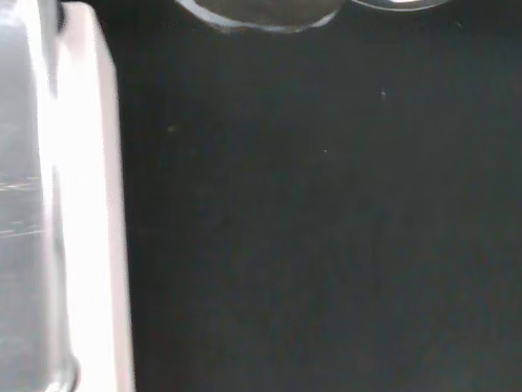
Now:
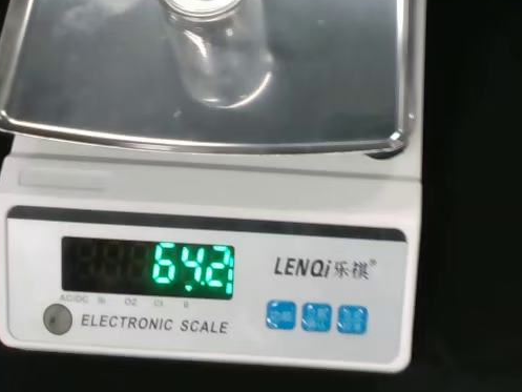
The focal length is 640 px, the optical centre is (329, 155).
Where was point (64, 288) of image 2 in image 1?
out of view
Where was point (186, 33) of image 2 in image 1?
out of view
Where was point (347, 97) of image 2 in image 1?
out of view
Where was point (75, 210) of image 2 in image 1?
out of view
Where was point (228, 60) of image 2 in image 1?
out of view
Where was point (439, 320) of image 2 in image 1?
out of view
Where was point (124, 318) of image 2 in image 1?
out of view
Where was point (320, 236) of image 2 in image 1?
out of view
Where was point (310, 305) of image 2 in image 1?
out of view
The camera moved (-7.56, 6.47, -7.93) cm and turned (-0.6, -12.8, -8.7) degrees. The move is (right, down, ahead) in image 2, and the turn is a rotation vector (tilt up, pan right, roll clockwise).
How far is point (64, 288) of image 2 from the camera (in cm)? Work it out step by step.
In image 1: out of view, so can't triangulate
Depth by eye ≈ 28.9 cm
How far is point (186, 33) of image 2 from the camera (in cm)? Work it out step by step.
In image 1: out of view, so can't triangulate
Depth by eye ≈ 29.9 cm
